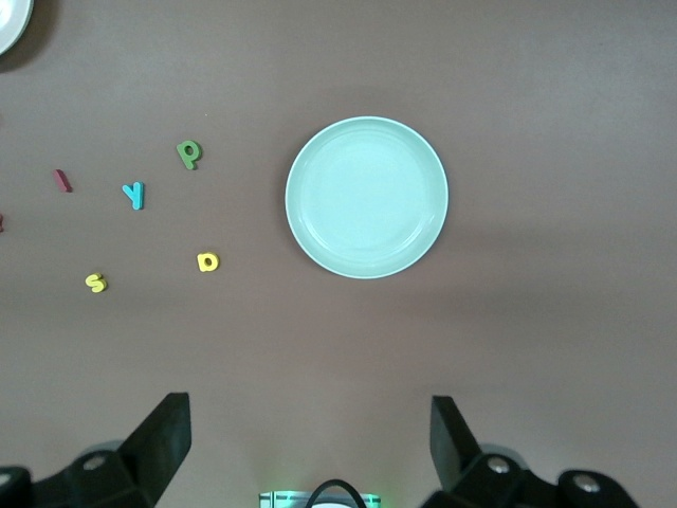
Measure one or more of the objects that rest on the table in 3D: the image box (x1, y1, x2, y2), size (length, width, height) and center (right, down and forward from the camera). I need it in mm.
- turquoise plate: [286, 116, 449, 278]; [194, 193, 22]; [35, -67, 512] mm

